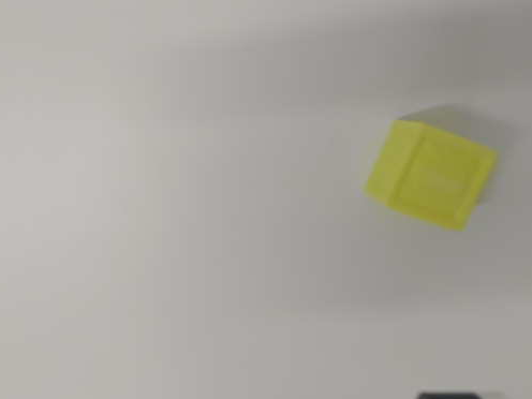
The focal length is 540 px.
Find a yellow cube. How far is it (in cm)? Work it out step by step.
Pixel: (430, 174)
Edges: (381, 154), (478, 194)
Apparent span = √((478 − 381)² + (194 − 154)²) = 105 px
True span ≈ 6.7 cm
Depth = focal length × true span ÷ apparent span = 540 × 6.7 ÷ 105 = 34.5 cm
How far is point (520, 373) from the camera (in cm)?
43.2
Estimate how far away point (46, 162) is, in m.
0.397
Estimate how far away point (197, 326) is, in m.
0.432
